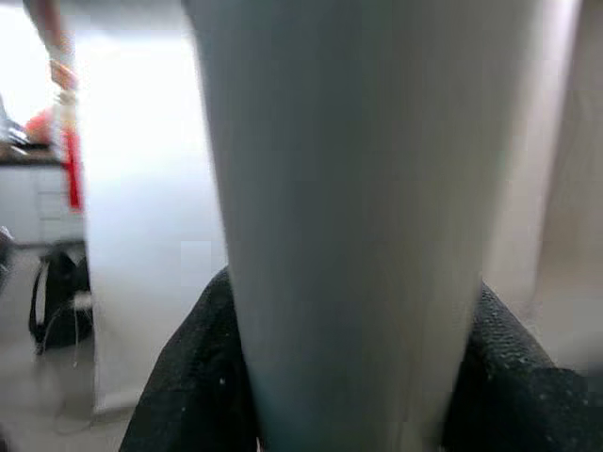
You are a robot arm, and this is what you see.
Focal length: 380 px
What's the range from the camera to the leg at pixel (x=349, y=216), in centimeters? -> about 5.6 centimeters
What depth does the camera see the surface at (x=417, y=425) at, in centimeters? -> about 6.0 centimeters
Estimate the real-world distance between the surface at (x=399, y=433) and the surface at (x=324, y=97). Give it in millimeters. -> about 53 millimeters
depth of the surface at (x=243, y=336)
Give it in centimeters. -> about 6.1 centimeters
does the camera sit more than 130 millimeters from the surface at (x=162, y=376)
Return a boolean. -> false
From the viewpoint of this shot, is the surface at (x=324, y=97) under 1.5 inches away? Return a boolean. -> false
